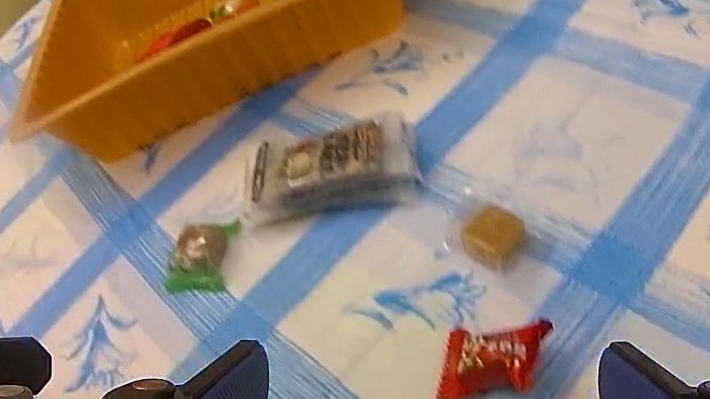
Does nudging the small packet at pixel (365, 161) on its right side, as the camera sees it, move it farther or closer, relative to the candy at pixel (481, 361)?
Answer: farther
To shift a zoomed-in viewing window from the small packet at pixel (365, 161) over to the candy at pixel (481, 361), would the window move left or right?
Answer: right
